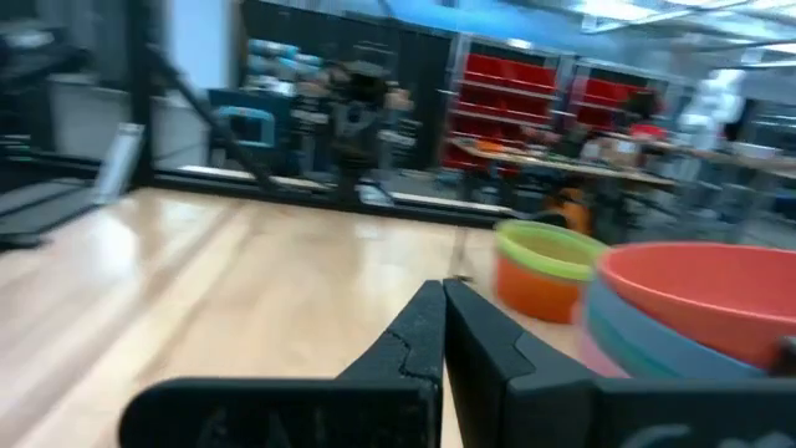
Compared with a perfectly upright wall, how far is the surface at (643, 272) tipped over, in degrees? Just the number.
43

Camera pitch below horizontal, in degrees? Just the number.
20

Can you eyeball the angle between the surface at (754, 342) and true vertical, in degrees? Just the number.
8

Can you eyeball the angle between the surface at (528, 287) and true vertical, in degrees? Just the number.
11

